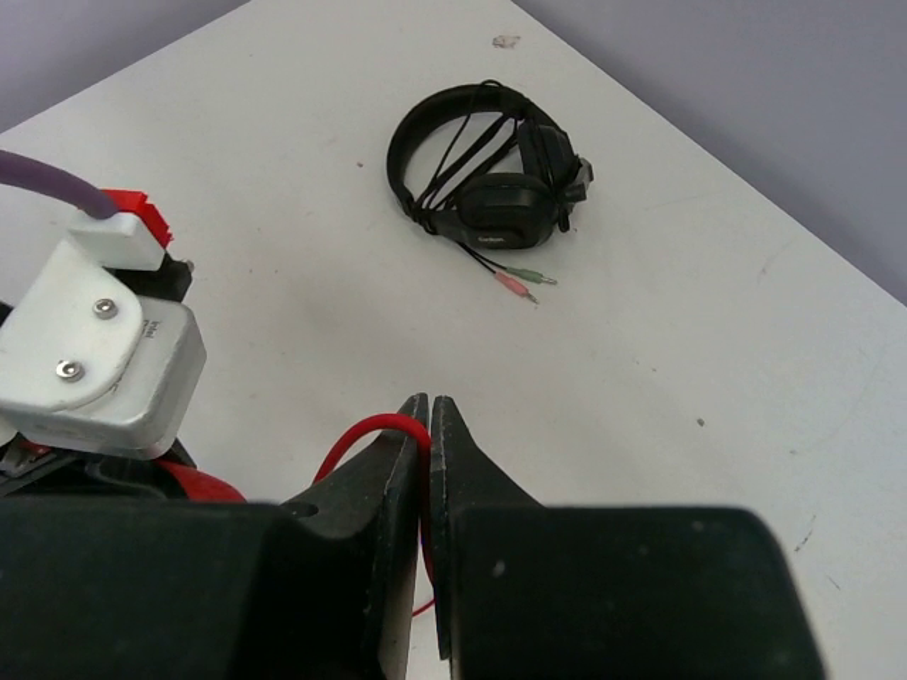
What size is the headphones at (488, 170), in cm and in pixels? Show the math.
True size: about 15.7 cm
Edge pixels: (428, 231), (546, 113)
Size in the image = sqrt((546 - 428)^2 + (231 - 113)^2) = 167 px
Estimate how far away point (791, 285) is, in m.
0.499
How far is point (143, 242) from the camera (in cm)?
15.3
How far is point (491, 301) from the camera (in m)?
0.506
